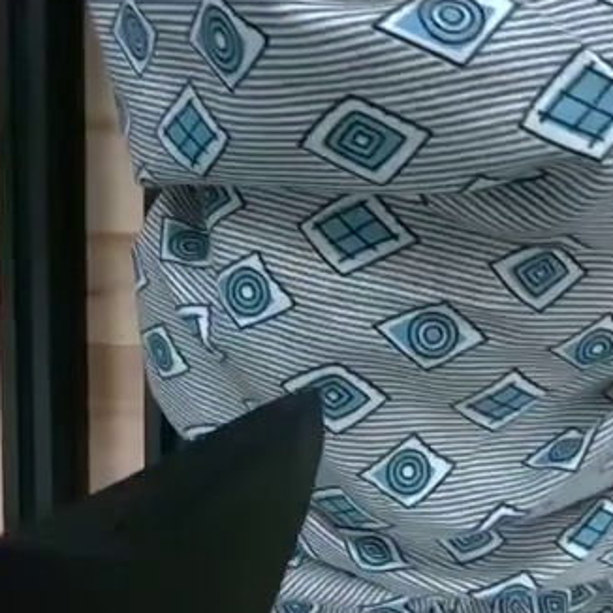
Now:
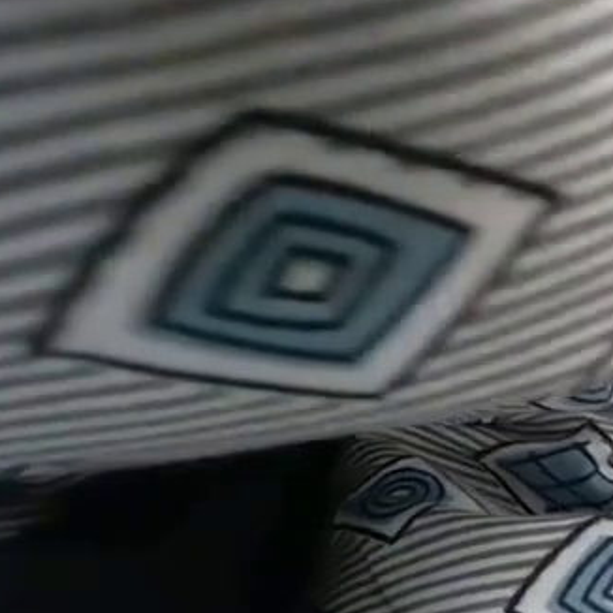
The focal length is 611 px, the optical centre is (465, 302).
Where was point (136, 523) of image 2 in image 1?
on the gripper
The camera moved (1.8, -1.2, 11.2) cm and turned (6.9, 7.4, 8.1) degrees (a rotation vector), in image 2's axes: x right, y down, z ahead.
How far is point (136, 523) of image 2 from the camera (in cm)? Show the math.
In image 1: it moves with the camera, so can't triangulate
Estimated depth ≈ 5.9 cm
